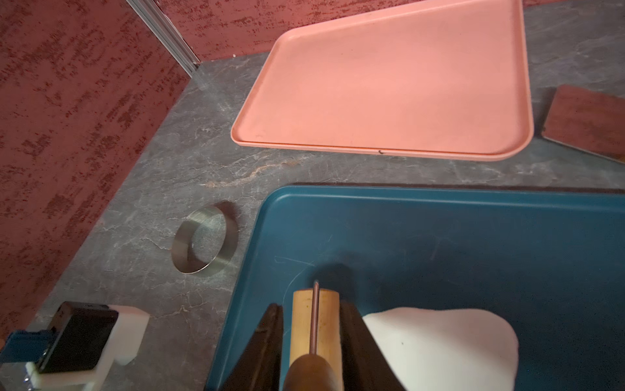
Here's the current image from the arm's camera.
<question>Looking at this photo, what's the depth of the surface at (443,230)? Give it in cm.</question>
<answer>20.4 cm</answer>
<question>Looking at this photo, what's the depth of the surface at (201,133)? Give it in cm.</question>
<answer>41.7 cm</answer>
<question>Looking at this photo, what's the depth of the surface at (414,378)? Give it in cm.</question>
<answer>16.1 cm</answer>
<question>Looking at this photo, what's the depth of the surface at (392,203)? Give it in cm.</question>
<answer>23.1 cm</answer>
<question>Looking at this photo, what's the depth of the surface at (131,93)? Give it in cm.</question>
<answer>49.5 cm</answer>
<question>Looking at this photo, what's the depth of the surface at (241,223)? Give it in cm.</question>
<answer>29.2 cm</answer>
